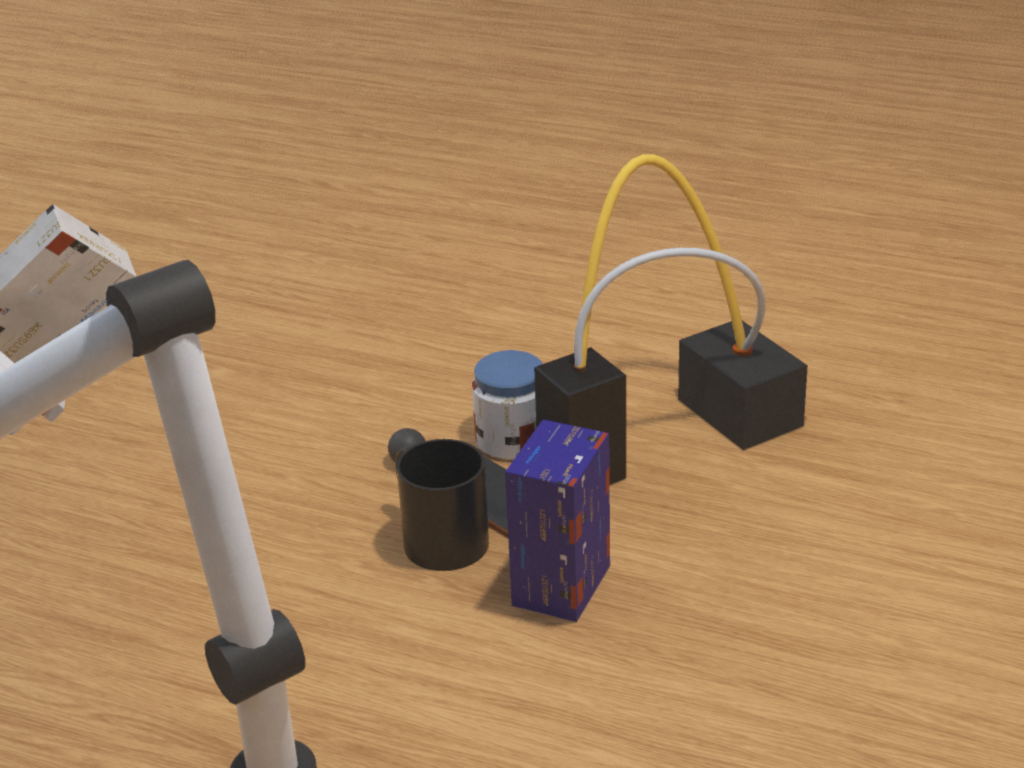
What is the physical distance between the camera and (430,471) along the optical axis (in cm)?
174.9

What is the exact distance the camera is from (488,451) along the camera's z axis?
6.136 feet

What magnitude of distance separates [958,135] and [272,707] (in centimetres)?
156.0

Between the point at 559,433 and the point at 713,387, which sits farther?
the point at 713,387

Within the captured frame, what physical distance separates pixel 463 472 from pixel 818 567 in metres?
0.369

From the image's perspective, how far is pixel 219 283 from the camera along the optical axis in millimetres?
2234

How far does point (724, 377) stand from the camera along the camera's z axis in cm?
185.5

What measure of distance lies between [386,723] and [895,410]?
28.54 inches

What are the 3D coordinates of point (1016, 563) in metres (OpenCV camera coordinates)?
(0.500, 0.178, 1.690)

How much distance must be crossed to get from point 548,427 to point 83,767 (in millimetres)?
524

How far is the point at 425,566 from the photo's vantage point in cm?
171.7

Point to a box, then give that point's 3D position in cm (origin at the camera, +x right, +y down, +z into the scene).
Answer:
[558,519], at (4.3, 12.6, 158.1)

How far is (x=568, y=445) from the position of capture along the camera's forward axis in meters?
1.608

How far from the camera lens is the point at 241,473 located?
187.1 cm

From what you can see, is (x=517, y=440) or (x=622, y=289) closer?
(x=517, y=440)

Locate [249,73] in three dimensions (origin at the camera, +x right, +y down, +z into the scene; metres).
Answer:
(-0.436, -0.516, 2.837)

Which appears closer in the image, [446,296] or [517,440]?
[517,440]

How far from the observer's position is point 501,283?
7.236 ft
